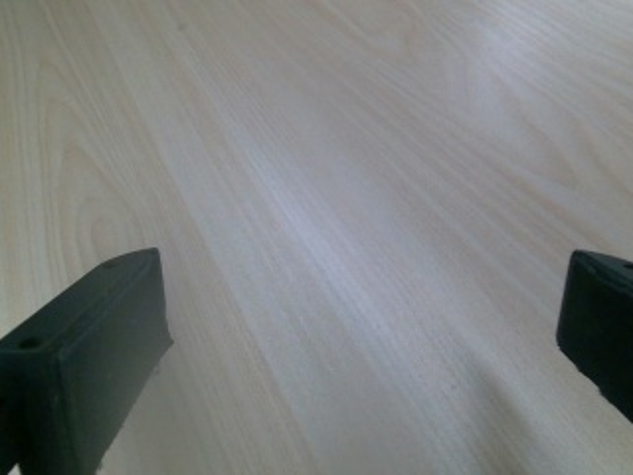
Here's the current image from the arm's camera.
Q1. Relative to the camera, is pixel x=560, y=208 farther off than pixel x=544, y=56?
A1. no

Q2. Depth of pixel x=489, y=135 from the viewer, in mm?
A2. 182 mm

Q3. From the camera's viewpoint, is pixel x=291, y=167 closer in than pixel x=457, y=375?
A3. no

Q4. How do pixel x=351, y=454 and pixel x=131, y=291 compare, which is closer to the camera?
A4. pixel x=131, y=291

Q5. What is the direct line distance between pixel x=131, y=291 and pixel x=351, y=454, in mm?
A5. 84 mm

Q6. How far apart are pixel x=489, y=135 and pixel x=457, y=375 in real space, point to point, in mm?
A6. 103 mm

